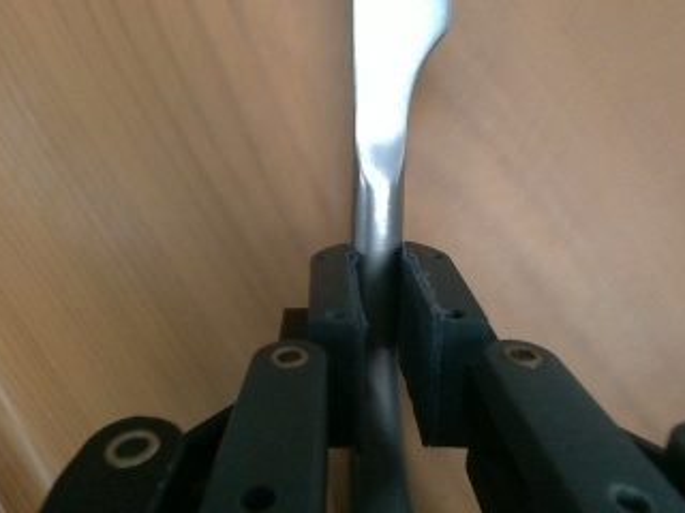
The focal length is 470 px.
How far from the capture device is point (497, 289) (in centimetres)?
12.3

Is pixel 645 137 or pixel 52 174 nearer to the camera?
pixel 645 137

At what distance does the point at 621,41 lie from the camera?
12.0 cm

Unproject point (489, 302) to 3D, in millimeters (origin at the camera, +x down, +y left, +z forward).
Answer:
(12, -39, 124)

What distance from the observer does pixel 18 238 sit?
0.141 metres

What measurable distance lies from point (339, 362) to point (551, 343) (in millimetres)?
75

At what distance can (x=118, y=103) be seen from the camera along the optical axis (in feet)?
0.447

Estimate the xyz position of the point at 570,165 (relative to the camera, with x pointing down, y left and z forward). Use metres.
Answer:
(-0.024, -0.059, 0.121)

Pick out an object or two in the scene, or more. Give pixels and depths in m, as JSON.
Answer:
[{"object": "table knife", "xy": [384, 201], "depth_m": 0.101}]

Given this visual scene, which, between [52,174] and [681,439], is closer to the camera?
[681,439]

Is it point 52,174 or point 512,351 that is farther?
point 52,174

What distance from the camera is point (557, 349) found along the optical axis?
12.1 centimetres

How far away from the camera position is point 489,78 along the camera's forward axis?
12.4 centimetres

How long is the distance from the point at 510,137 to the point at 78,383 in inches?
5.65

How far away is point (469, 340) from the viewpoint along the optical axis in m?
0.068

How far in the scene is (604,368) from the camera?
4.73 inches

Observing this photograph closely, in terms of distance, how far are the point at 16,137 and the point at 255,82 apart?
0.078 m
